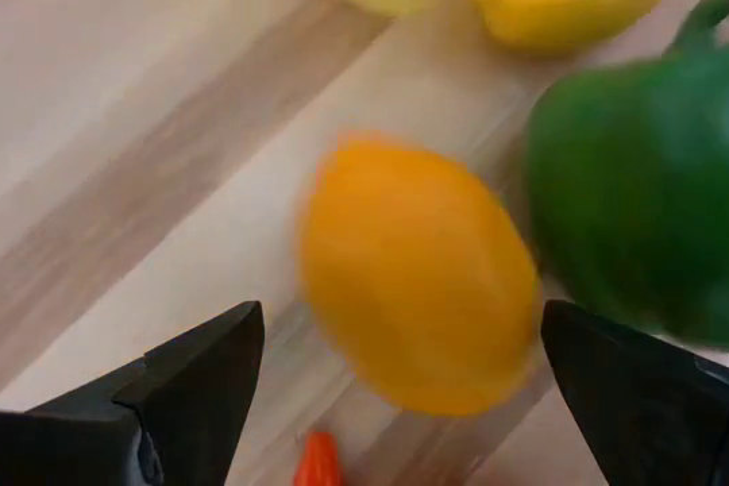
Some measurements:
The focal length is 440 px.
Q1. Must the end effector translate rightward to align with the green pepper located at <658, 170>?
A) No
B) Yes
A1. B

